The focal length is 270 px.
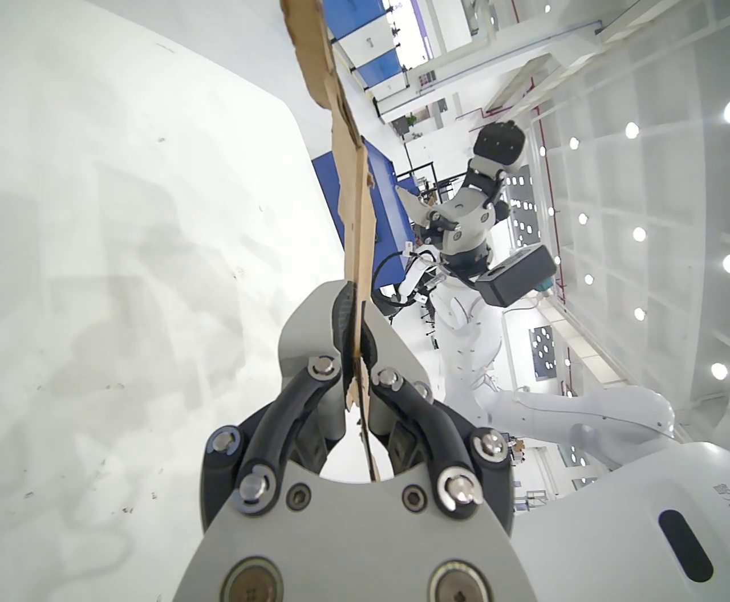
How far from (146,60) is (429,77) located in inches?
266.04

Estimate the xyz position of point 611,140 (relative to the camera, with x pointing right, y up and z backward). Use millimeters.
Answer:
(4642, 3042, -4551)

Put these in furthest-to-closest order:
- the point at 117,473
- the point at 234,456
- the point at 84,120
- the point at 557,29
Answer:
the point at 557,29 → the point at 84,120 → the point at 117,473 → the point at 234,456

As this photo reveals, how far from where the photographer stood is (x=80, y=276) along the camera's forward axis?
195 millimetres

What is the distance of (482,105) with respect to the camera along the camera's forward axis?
21.013ft

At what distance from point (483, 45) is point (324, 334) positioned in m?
6.979

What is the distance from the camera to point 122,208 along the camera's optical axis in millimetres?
236

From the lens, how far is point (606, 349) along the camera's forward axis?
235.59 inches

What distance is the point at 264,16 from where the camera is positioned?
2.253 m

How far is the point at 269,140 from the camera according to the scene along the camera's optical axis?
1.647ft

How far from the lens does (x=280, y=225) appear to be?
1.556 feet

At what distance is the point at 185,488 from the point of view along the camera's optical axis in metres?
0.230

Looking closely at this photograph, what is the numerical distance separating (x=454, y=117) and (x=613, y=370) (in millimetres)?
6909

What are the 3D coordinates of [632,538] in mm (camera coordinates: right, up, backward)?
(285, -237, -240)

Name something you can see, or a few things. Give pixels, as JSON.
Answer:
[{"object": "carton", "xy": [350, 188]}]

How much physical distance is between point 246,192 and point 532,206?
26.508ft

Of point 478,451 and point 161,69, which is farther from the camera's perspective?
point 161,69

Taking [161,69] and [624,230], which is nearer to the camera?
[161,69]
